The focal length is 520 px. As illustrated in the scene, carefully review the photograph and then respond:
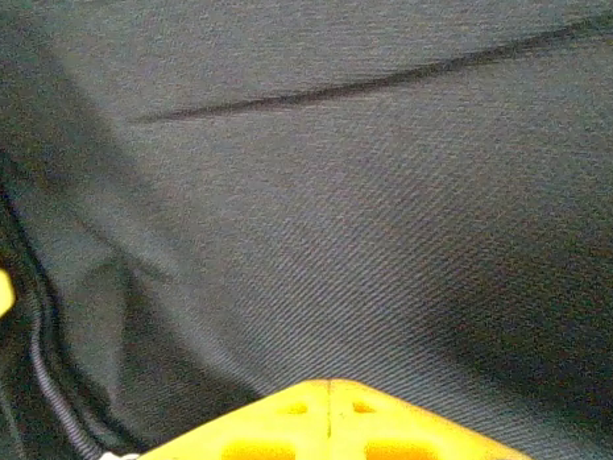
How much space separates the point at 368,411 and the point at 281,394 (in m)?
0.014

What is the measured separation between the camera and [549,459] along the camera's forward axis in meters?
0.121

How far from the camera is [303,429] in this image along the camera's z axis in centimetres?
7.3

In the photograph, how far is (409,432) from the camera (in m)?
0.072

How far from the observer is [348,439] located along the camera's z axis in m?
0.070

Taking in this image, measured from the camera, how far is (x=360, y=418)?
76 millimetres

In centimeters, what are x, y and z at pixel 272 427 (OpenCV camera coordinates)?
(-0.5, 2.8, 7.4)

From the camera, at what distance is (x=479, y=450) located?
6.7 cm

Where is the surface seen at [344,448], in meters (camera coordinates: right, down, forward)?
(0.005, 0.029, 0.068)

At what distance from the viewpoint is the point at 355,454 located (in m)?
0.067

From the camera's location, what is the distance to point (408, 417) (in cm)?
7.6

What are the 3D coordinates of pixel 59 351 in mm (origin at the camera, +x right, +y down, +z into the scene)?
(-91, 45, 196)

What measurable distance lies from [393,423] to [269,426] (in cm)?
1.8

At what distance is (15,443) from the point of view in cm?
30.0
